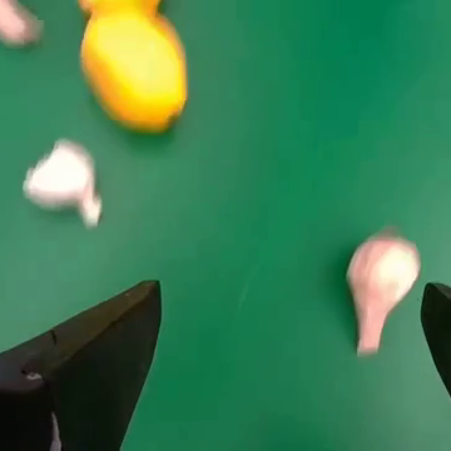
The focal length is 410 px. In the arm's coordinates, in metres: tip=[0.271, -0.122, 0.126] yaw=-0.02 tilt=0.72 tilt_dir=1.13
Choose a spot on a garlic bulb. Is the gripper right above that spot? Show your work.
Garlic bulb: pixel (378, 274)
Where the gripper would land: (181, 328)
Offset right in the picture: about 0.106 m
Offset up in the picture: about 0.029 m
Picture right, in the arm's axes = (cos(yaw), sin(yaw)) = (cos(-0.02), sin(-0.02)) = (1.000, -0.020)
Picture up, in the arm's axes = (-sin(yaw), cos(yaw)) = (0.020, 1.000)
Move = offset right * picture right + offset up * picture up = 0.106 * (1.000, -0.020) + 0.029 * (0.020, 1.000) = (0.107, 0.027) m
Target = tip + move = (0.271, -0.122) + (0.107, 0.027) = (0.378, -0.095) m
Length of the move = sqrt(0.107^2 + 0.027^2) = 0.110 m
Lined up (within 0.02 m)? 0.110 >= 0.02, so no
